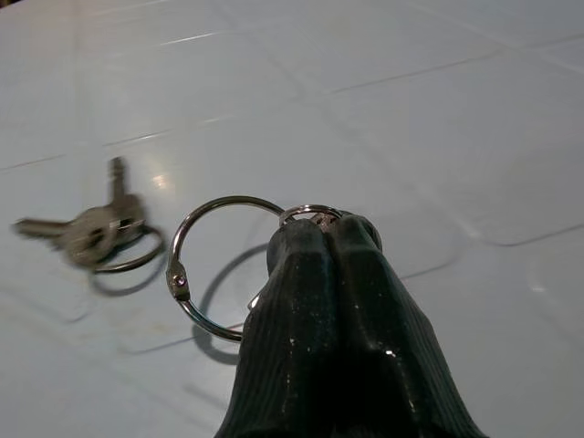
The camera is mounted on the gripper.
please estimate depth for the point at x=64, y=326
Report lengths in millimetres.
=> 110 millimetres or so.
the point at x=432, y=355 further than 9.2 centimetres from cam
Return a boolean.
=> False
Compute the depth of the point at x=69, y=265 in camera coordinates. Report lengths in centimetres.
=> It's roughly 12.5 centimetres from the lens.
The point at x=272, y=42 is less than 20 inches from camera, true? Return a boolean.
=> True
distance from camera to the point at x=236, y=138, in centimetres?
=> About 16.3 centimetres from the camera.
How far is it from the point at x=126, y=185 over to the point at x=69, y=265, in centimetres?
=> It comes to 3.7 centimetres.
